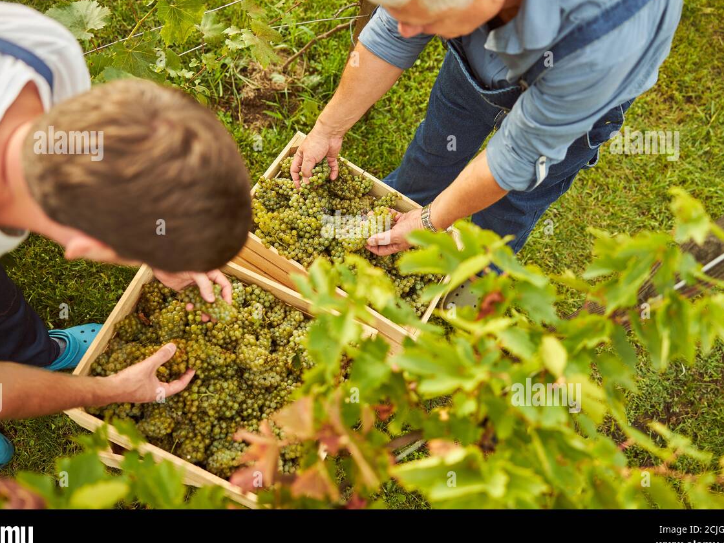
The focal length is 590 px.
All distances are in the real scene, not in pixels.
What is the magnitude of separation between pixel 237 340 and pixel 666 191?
2.96 m

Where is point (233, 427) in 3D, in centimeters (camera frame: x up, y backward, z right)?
(-58, -219, -48)

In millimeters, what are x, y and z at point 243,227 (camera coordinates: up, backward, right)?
(105, -1398, -282)

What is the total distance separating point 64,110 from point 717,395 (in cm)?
356

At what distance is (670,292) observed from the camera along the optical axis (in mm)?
1122

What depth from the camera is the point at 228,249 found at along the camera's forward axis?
140 cm

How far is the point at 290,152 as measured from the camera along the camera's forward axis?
2748 millimetres

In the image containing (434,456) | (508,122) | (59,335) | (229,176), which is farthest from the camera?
(59,335)

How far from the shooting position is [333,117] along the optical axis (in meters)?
2.49

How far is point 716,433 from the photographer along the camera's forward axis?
3287 millimetres

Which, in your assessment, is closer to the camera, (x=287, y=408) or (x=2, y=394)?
(x=287, y=408)

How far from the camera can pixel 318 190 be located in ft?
8.63

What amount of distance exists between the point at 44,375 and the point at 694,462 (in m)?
3.11

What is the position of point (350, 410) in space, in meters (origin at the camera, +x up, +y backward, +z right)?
(-0.27, -1.17, -0.02)

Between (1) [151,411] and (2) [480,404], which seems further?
(1) [151,411]

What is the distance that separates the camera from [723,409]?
3.34 m

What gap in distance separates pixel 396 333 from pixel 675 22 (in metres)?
1.46

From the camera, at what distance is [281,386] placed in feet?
7.40

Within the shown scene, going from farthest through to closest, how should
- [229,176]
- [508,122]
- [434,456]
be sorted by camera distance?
[508,122] > [229,176] > [434,456]

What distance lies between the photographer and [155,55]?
92.5 inches

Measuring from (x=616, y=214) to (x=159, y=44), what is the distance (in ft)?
9.33

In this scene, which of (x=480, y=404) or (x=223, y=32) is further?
(x=223, y=32)

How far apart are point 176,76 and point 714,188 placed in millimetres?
3349
